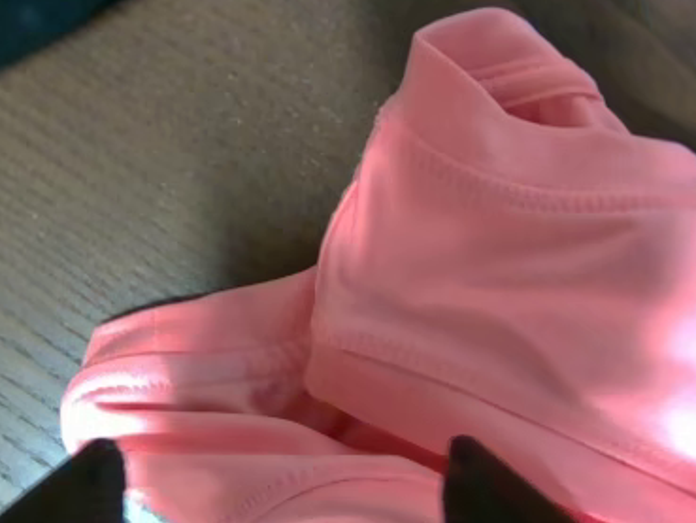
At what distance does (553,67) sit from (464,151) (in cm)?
3.0

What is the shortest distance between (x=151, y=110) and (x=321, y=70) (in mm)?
42

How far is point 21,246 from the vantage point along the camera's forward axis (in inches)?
5.40

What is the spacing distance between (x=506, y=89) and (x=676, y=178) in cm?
4.2

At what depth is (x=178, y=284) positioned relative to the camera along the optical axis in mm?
141

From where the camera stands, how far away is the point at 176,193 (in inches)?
5.60

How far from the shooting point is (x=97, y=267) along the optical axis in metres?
0.139

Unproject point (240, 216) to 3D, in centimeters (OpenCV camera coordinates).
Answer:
(-2.6, -1.1, 14.4)

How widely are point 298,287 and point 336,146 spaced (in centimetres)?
3.5

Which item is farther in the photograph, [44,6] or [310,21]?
[310,21]

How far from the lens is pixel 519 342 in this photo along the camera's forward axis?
5.52 inches

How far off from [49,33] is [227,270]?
0.066 m

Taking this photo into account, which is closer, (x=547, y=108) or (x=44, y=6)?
(x=44, y=6)

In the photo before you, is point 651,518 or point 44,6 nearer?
point 44,6

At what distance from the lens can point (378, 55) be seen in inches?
5.88

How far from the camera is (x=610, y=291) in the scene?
141 mm

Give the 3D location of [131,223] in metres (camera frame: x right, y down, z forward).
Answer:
(-0.052, -0.009, 0.141)

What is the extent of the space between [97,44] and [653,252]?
0.447 feet

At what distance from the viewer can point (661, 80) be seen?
0.157 metres

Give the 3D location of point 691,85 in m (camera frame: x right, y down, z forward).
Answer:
(0.082, -0.043, 0.158)

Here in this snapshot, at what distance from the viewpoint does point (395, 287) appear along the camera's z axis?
0.459 feet
